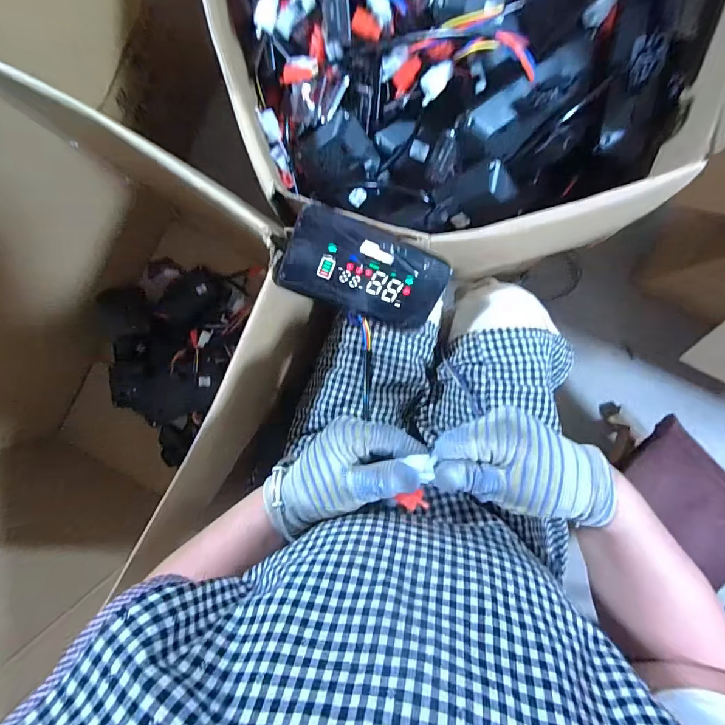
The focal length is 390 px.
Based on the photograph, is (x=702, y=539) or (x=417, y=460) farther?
(x=702, y=539)

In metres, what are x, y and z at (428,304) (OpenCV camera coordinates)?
(0.070, -0.062, 0.409)

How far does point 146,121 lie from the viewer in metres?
0.694

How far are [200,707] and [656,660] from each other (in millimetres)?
340

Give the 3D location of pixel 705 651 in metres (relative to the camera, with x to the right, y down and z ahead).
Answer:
(0.256, 0.216, 0.289)

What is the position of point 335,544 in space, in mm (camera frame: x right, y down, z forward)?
(-19, 130, 281)

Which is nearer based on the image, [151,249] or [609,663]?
[609,663]

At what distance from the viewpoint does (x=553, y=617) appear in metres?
0.253

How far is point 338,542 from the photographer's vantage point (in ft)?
0.924

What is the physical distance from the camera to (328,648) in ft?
0.717

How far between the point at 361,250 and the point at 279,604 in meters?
0.293

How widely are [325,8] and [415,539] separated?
0.519 meters

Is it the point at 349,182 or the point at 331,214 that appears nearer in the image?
the point at 331,214

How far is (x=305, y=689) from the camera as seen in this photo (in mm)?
202

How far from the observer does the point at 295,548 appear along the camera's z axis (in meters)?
0.295

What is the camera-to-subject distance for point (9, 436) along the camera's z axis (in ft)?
2.748

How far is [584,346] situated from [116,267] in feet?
3.407

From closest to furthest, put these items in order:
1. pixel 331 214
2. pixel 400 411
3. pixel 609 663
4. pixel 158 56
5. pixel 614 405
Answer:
pixel 609 663, pixel 331 214, pixel 400 411, pixel 158 56, pixel 614 405

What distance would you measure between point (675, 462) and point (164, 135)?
1125 mm

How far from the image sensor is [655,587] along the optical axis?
288 millimetres

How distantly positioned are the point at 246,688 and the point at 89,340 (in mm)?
904

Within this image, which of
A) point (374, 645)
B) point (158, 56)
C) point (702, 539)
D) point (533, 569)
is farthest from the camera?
point (702, 539)

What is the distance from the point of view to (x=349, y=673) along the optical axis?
0.207 meters
